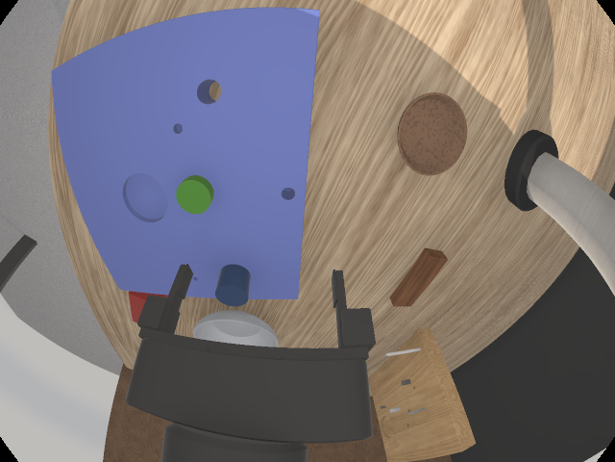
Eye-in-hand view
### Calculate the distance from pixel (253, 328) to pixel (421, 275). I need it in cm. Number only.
19

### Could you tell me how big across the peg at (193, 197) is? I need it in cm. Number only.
2

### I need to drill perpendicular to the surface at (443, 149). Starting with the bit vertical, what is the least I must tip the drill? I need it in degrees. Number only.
1

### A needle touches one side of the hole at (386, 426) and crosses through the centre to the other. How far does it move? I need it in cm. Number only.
5

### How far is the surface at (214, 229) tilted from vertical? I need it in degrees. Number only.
90

